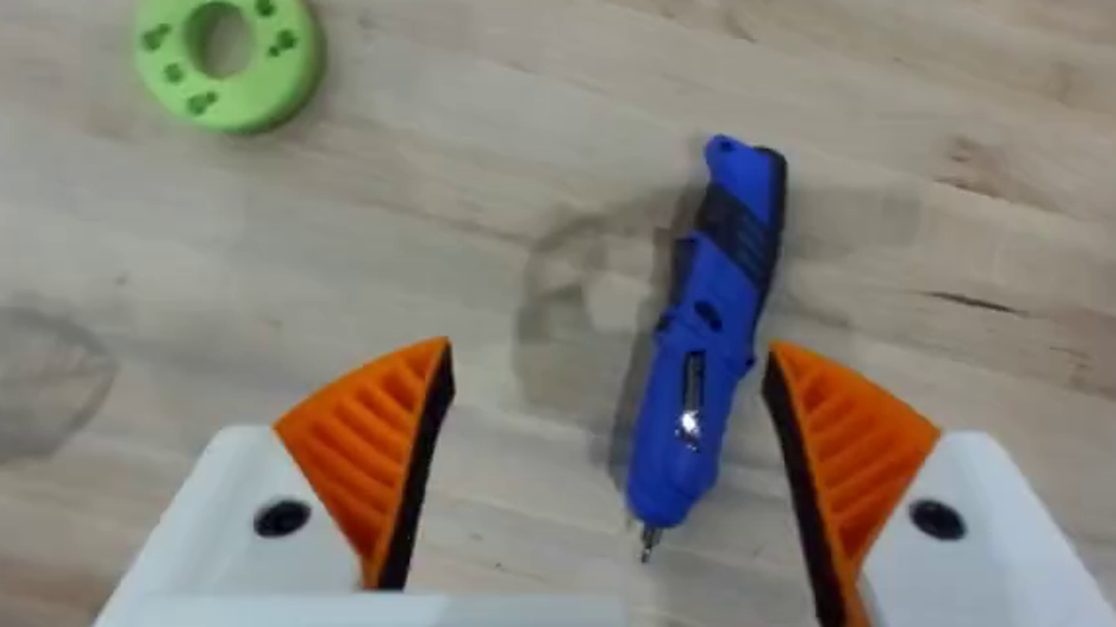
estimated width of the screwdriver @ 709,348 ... 0.053 m.
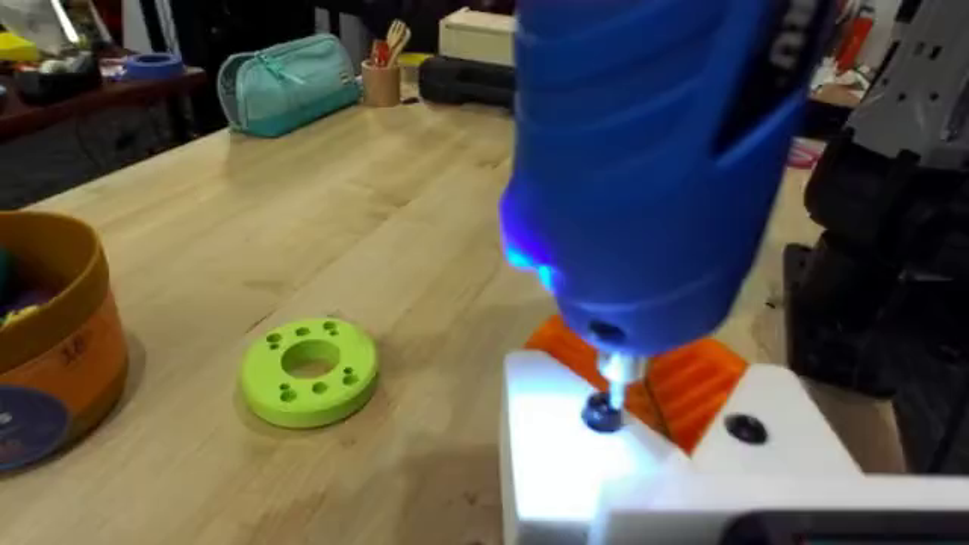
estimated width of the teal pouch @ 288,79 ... 0.109 m.
